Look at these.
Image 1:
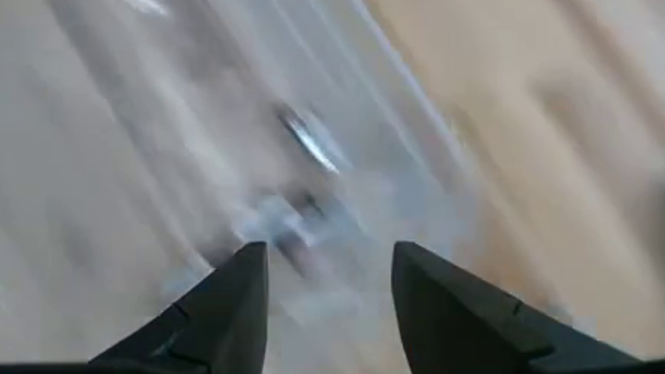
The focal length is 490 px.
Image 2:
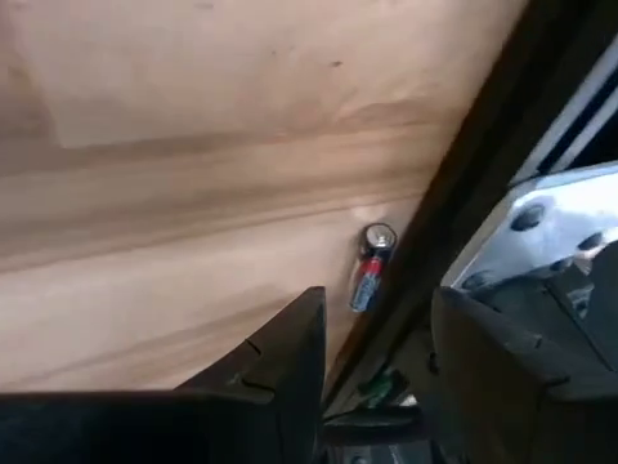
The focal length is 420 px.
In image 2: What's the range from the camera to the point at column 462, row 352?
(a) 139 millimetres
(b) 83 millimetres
(b) 83 millimetres
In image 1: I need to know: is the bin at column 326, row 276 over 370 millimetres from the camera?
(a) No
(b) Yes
(a) No
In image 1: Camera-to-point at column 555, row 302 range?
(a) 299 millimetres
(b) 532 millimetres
(a) 299 millimetres
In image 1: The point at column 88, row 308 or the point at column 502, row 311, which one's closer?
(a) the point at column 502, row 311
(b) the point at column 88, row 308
(a) the point at column 502, row 311
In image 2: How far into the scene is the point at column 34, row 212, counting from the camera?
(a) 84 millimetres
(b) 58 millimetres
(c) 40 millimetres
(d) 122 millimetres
(a) 84 millimetres
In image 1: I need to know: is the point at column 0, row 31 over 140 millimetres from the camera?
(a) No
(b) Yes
(b) Yes
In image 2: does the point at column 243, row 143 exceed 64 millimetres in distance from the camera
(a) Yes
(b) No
(a) Yes
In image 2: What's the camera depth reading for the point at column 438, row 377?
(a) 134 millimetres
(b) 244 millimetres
(a) 134 millimetres
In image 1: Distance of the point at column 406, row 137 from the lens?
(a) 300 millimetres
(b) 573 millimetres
(a) 300 millimetres
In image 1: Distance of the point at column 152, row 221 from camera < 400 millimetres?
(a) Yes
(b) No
(a) Yes
